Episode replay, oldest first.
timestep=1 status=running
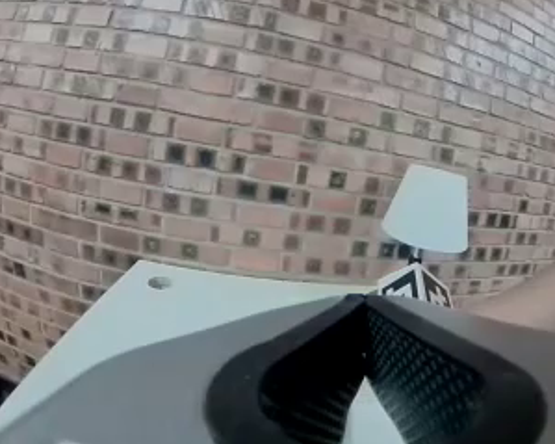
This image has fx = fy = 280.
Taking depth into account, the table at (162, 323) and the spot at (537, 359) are 0.569 m apart.
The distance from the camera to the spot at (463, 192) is 0.544 m.
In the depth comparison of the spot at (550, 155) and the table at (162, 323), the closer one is the table at (162, 323).
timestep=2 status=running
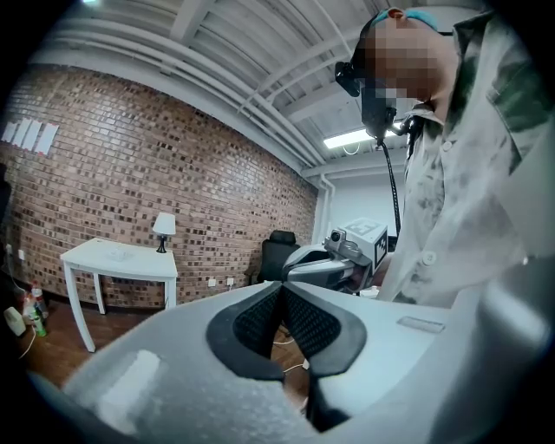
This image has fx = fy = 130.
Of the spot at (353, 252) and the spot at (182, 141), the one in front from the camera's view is the spot at (353, 252).
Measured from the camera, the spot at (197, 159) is 1.201 m away.
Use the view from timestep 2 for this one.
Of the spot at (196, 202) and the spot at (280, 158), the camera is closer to the spot at (196, 202).
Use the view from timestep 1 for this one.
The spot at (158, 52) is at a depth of 0.601 m.
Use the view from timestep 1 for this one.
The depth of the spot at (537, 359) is 0.054 m.
